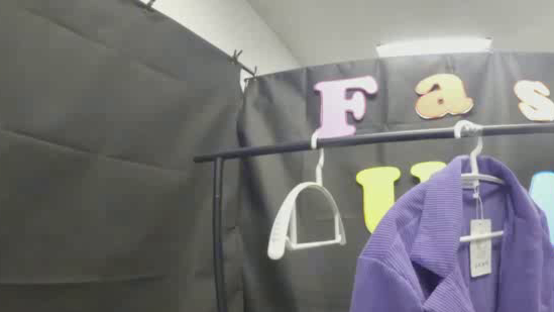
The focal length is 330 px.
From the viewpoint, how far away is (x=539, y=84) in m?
0.975

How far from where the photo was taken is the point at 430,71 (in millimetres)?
1220

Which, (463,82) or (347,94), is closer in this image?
(463,82)

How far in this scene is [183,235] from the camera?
1079 millimetres

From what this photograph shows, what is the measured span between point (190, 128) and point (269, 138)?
35.2 cm

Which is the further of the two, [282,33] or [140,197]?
[282,33]

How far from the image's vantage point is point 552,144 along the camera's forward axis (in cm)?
83.6

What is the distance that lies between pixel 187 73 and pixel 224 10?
0.930 metres

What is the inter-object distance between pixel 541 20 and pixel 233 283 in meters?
2.928

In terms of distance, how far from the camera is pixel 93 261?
0.770 metres

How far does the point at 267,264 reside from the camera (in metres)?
1.100

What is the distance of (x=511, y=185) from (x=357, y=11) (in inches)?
96.96

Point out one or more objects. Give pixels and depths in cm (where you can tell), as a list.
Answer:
- black rail (437, 134): 46.3 cm
- white hanger (477, 177)

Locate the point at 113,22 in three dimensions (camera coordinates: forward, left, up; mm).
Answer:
(994, 638, 561)

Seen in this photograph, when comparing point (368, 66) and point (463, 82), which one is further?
point (368, 66)

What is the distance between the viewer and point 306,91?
1.458m

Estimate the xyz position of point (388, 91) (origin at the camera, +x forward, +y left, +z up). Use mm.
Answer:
(1266, -449, 315)

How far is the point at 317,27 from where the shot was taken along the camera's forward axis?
2700 mm
